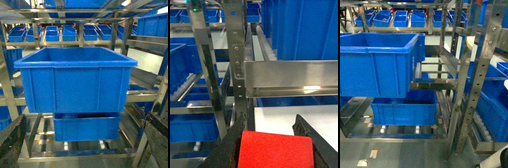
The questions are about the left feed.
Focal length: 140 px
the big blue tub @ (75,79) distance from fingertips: 31.4 cm
